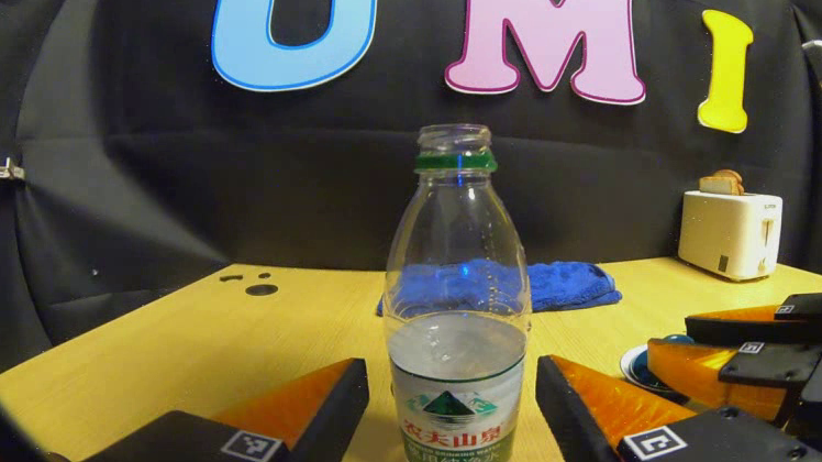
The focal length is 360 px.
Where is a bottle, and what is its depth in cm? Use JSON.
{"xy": [456, 301], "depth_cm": 12.3}
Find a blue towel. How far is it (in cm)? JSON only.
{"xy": [574, 285], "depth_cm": 46.2}
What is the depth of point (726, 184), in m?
0.52
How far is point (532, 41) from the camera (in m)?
0.49
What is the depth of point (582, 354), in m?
0.31
